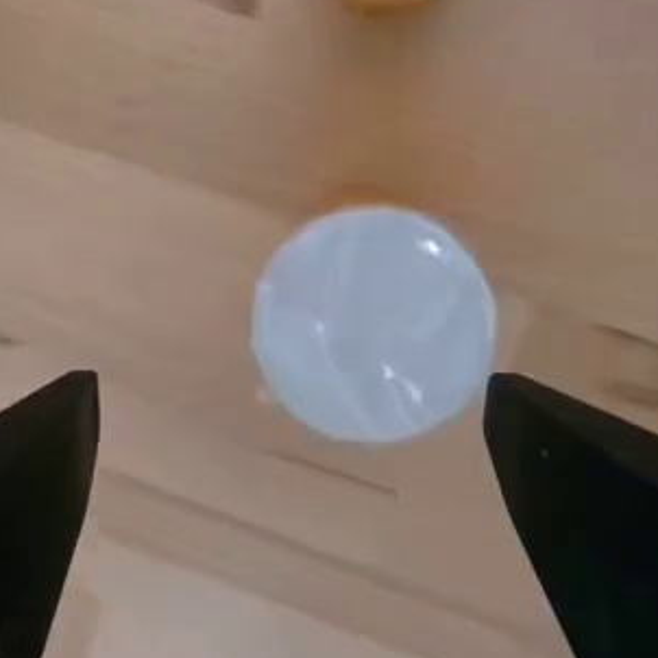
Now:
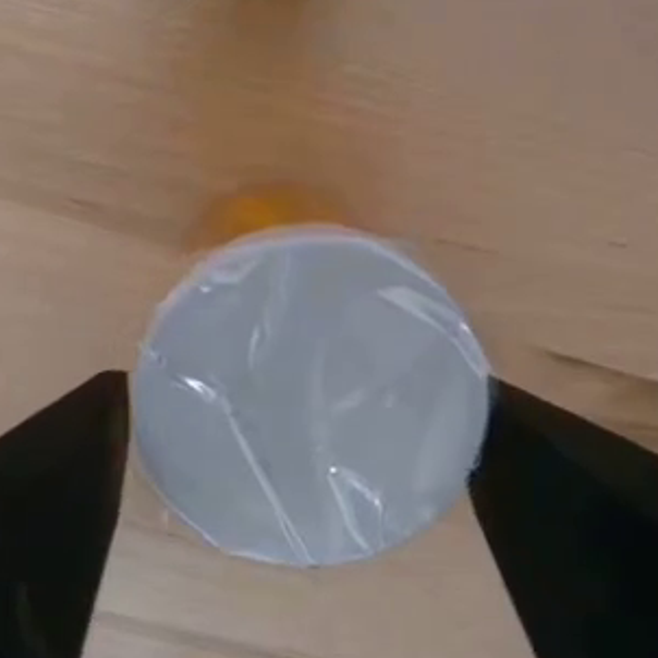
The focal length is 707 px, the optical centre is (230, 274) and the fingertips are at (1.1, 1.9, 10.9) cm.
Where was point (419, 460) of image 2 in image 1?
[448, 373]
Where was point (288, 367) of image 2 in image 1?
[358, 303]
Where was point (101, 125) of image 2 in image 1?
[252, 126]
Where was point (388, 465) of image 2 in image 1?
[428, 374]
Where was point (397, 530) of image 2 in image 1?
[433, 416]
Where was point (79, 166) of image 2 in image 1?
[233, 156]
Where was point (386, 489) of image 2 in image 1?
[425, 389]
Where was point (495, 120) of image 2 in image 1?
[569, 134]
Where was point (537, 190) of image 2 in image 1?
[603, 192]
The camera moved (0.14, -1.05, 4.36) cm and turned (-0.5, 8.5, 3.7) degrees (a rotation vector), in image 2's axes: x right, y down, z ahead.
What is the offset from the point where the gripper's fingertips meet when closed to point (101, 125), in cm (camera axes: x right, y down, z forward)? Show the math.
In image 1: (252, 126)
Lens distortion: small
Without the rotation = (252, 126) rotated by (0.5, -8.5, -3.7) degrees = (137, 121)
Shift in x = 137 - 101 = 36 px
Pixels from centre = 137 - 230 = -93 px
Depth = (focal length * move right - pixels from centre * move ahead) / shift = (707 * 0.14 - (-93) * 4.36) / 36 = (98.98 - (-405.48)) / 36 = 504.46 / 36 = 14.0 cm
Right of the camera = (x - centre x) * depth / focal length = (101 - 230) * 14.0 / 707 = -2.6 cm
Down from the camera = (y - centre y) * depth / focal length = (125 - 274) * 14.0 / 707 = -3.0 cm
From the fingertips = (right, down, depth) - fingertips = (-2.6, -3.0, 14.0) - (1.1, 1.9, 10.9) = (-3.7, -4.9, 3.1) cm
Would closing now pinch that exact spot? no
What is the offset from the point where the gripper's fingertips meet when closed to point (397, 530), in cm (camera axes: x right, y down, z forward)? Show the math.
In image 1: (433, 416)
Lens distortion: small
Without the rotation = (433, 416) rotated by (0.5, -8.5, -3.7) degrees = (331, 396)
Shift in y = 396 - 530 = -134 px
Pixels from centre = 396 - 274 = 122 px
Depth = (focal length * move down - pixels from centre * move ahead) / shift = (707 * (-1.05) - 122 * 4.36) / (-134) = (-742.35 - 531.92) / (-134) = -1274.27 / (-134) = 9.5 cm
Right of the camera = (x - centre x) * depth / focal length = (397 - 230) * 9.5 / 707 = 2.2 cm
Down from the camera = (y - centre y) * depth / focal length = (530 - 274) * 9.5 / 707 = 3.4 cm
From the fingertips = (right, down, depth) - fingertips = (2.2, 3.4, 9.5) - (1.1, 1.9, 10.9) = (1.1, 1.5, -1.4) cm
Would closing now pinch that exact spot? yes
